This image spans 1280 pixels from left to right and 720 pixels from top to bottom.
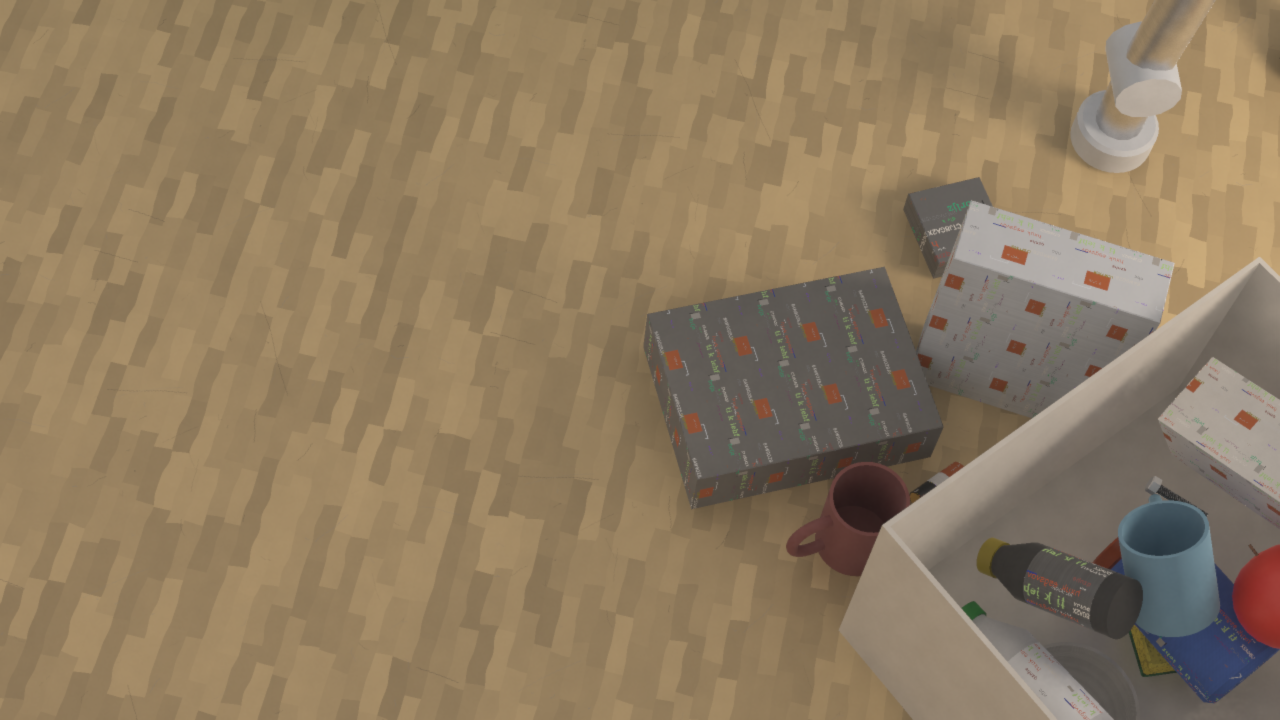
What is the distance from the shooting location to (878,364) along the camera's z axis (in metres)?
1.683

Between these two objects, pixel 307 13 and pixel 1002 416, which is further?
pixel 307 13

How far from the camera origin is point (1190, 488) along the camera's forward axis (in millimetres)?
1708

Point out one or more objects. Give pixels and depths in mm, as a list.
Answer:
- bottle [1064, 585]: 1487 mm

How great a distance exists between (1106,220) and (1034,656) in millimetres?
491

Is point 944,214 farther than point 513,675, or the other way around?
point 944,214

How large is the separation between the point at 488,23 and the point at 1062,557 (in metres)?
0.785

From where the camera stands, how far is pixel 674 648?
1.615m

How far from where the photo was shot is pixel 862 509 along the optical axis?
1.680m

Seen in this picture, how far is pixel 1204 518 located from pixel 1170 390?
0.914 feet

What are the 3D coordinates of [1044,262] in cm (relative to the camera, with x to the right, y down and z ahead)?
(32.4, -7.8, 156.7)

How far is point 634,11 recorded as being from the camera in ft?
6.315

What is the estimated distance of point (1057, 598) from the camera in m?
1.491

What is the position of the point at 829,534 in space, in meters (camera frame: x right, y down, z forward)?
(0.157, 0.144, 1.617)

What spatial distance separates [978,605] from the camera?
1.584 meters

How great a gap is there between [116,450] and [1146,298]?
867 mm

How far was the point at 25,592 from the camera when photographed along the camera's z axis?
1606mm
